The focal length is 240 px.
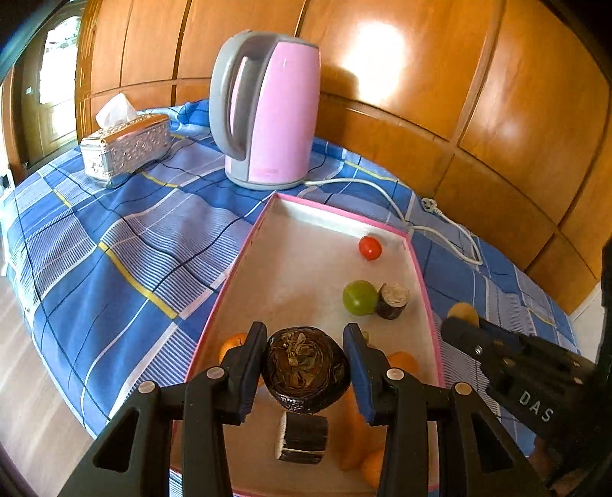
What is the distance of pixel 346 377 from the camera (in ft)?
0.31

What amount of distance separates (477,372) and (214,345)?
11.20 inches

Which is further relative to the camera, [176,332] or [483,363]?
[176,332]

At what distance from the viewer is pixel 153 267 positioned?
198 millimetres

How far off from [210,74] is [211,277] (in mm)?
593

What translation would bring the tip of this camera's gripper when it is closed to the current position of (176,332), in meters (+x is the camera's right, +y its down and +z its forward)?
(-0.100, 0.017, 0.030)

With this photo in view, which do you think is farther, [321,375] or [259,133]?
[259,133]

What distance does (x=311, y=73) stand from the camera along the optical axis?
24.4 cm

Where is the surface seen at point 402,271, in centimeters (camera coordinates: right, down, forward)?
(12.2, 0.6, 27.4)

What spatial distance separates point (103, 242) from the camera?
0.20 m

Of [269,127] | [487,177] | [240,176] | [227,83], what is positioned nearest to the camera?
[227,83]

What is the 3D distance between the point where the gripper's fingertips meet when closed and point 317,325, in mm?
72

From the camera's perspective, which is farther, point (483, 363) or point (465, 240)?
point (465, 240)

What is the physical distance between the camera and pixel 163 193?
29.9cm

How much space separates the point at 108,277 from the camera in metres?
0.17

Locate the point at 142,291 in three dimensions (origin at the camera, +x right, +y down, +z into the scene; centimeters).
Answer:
(-14.7, 2.3, 17.7)

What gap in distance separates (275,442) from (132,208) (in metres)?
0.33

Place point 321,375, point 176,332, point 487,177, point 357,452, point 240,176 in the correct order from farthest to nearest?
point 487,177
point 240,176
point 176,332
point 357,452
point 321,375

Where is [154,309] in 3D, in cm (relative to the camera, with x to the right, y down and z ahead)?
(-12.7, 3.6, 16.8)

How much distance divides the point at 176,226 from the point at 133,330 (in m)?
0.14

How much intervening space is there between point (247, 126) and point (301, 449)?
34.1cm

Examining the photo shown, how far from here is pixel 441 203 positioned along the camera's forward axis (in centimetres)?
45.8

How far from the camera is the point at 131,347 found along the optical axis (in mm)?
140

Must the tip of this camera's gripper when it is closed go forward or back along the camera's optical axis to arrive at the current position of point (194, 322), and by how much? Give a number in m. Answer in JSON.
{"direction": "forward", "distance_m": 0.041}

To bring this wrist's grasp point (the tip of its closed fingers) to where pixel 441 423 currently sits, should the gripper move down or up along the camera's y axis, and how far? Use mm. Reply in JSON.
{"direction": "down", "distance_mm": 21}

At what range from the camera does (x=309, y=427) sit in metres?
0.11

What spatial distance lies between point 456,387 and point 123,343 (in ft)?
0.70
